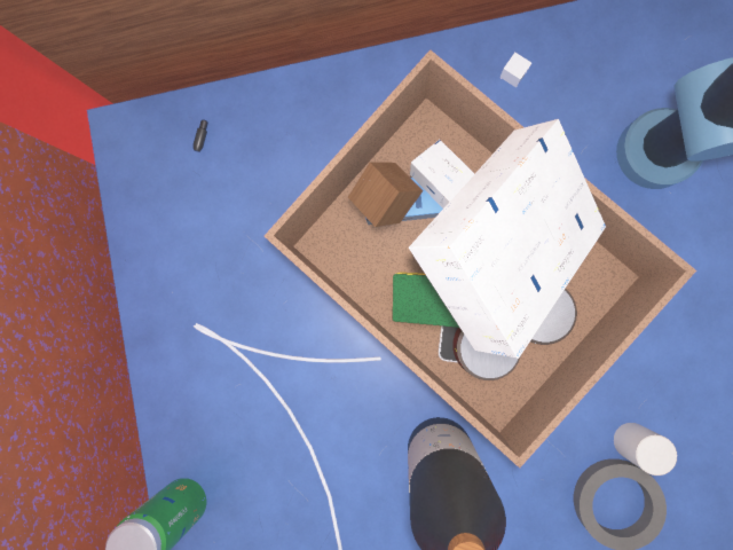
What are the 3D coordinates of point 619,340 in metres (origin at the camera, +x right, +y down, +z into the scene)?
(0.292, 0.076, 0.597)

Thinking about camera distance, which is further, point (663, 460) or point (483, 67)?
point (483, 67)

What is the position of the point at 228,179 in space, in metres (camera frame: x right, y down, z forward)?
(-0.201, -0.139, 0.752)

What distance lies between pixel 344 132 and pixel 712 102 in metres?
0.44

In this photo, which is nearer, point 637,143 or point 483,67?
point 637,143

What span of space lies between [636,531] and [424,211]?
0.50 metres

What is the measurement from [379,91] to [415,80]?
0.402ft

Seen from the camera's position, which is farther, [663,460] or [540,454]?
[540,454]

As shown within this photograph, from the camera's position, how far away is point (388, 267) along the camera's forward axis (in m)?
0.73

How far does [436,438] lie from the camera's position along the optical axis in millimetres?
605

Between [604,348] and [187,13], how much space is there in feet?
2.23

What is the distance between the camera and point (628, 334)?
590mm

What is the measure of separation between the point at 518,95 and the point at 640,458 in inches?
19.73

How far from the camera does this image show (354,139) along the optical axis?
2.036 feet

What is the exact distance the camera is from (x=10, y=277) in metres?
0.74

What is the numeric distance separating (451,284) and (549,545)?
1.445ft

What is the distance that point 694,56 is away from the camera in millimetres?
717

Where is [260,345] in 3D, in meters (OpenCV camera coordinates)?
(-0.151, 0.100, 0.735)

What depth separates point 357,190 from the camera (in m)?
0.64

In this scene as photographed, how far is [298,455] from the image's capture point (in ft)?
2.37

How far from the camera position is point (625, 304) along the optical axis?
666mm
